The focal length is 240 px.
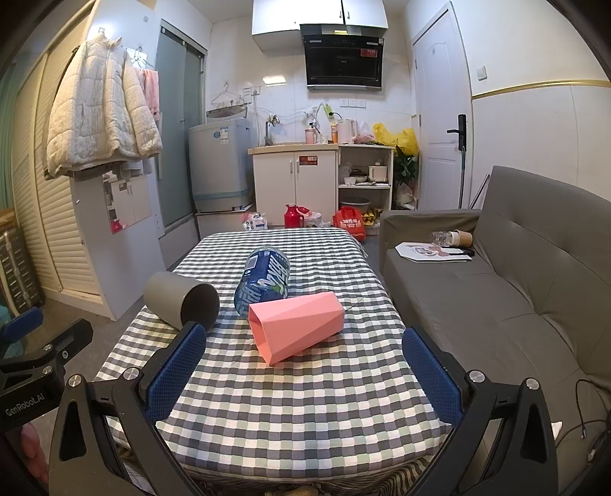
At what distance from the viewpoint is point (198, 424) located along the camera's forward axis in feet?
0.517

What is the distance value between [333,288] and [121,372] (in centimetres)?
33.3

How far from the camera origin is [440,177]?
1553mm

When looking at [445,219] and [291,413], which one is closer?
[291,413]

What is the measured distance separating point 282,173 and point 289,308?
182.0 cm

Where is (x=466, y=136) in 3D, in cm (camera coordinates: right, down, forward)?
(101.9, -76.0, 109.4)

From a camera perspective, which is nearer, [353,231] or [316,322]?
[316,322]

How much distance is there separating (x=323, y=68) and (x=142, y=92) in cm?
165.3

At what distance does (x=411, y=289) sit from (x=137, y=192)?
158.0cm

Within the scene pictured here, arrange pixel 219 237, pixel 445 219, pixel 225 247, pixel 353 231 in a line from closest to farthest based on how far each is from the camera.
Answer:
pixel 225 247 → pixel 219 237 → pixel 445 219 → pixel 353 231

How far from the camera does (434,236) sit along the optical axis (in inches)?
39.97

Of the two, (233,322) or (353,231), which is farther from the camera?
(353,231)

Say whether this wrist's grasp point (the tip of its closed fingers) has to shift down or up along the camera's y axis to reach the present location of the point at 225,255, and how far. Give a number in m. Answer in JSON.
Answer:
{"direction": "up", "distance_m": 0.038}

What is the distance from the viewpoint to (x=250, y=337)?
274 millimetres

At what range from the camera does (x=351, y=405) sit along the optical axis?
0.185 metres

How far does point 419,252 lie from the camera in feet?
3.108

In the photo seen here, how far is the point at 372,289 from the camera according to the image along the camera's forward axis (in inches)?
14.16

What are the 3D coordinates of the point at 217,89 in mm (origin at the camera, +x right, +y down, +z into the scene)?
(-939, -1771, 1913)

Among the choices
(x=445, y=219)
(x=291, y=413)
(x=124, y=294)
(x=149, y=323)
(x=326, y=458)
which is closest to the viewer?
(x=326, y=458)

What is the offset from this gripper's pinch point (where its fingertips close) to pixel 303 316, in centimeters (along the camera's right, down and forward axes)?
(-0.4, 2.4, 10.3)

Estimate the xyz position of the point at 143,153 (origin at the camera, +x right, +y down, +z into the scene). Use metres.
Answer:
(-0.820, -0.523, 0.900)

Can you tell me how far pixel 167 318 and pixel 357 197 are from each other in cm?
204.6

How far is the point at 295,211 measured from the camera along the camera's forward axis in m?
1.671

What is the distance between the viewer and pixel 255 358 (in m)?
0.244

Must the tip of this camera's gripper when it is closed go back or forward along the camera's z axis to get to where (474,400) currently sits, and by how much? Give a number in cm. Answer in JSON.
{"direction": "back", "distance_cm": 8.1}

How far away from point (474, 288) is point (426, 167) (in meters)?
1.497

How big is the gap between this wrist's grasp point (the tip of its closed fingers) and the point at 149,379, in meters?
0.089
